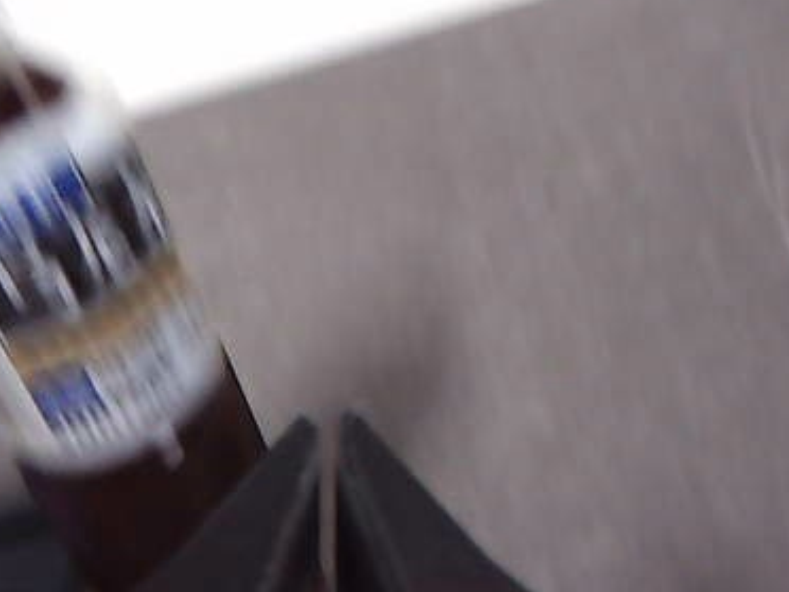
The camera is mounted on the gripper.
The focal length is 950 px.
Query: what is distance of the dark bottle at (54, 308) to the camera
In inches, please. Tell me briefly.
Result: Its depth is about 8.4 inches.
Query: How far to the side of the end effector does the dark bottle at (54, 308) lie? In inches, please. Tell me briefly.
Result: Close to 2.4 inches to the left.
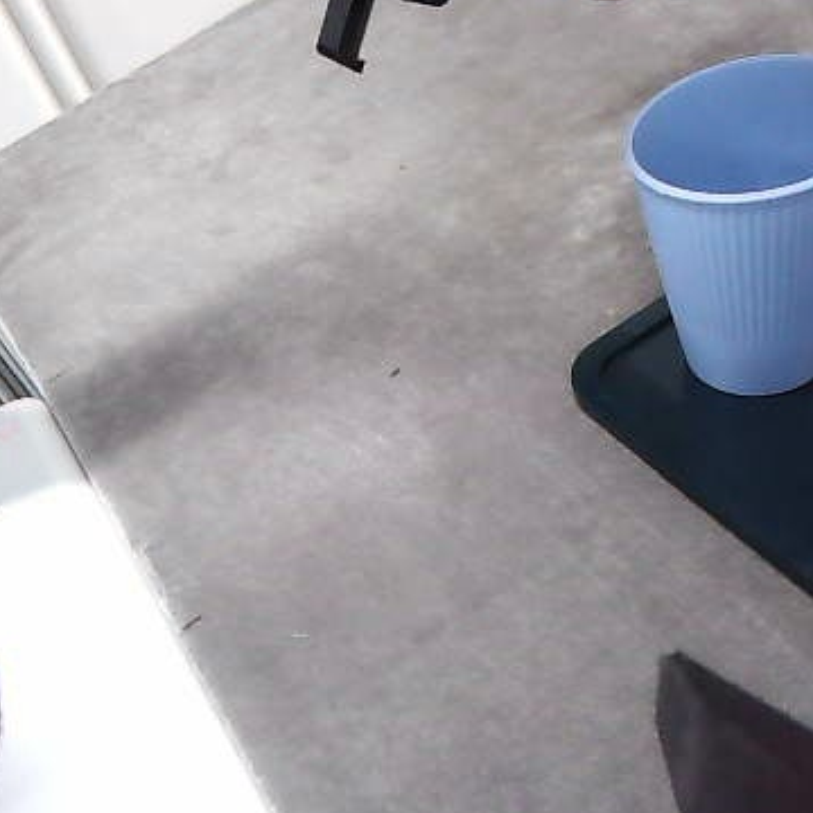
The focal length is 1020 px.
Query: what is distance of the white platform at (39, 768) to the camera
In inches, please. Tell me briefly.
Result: Its depth is about 16.2 inches.
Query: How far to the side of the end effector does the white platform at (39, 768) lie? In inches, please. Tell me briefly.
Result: Close to 4.6 inches to the left.
